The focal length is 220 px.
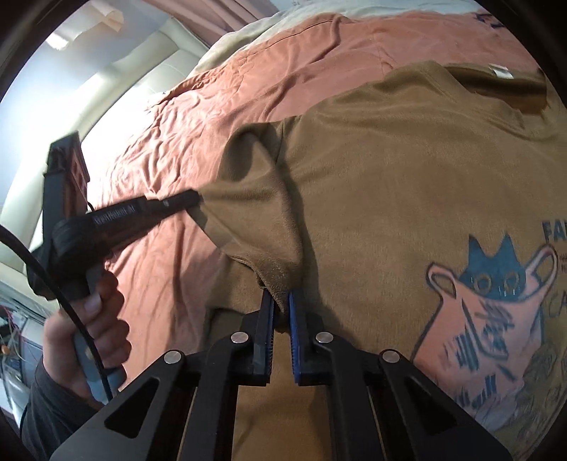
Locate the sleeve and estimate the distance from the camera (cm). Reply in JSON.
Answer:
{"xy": [255, 199], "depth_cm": 18.2}

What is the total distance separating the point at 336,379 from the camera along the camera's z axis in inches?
2.40

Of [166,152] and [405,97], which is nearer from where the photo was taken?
[405,97]

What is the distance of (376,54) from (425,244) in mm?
270

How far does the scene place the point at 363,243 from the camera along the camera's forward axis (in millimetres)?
132

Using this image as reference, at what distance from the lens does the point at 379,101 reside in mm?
160

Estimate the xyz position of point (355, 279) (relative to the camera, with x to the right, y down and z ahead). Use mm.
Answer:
(43, 23, 126)

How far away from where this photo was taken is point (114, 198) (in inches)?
19.24

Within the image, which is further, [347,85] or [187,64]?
[187,64]

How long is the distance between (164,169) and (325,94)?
1.290ft

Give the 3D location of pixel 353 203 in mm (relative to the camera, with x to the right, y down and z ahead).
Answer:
(48, -23, 146)

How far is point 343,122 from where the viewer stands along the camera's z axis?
0.575ft

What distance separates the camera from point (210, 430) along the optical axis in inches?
1.59

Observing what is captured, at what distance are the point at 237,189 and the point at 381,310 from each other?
14.1 cm

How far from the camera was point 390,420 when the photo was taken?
49 mm

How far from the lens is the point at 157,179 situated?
45.5 cm

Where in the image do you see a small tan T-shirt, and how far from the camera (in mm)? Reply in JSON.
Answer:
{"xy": [389, 184], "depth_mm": 133}

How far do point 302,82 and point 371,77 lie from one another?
0.104 m

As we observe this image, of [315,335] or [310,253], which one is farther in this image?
[310,253]
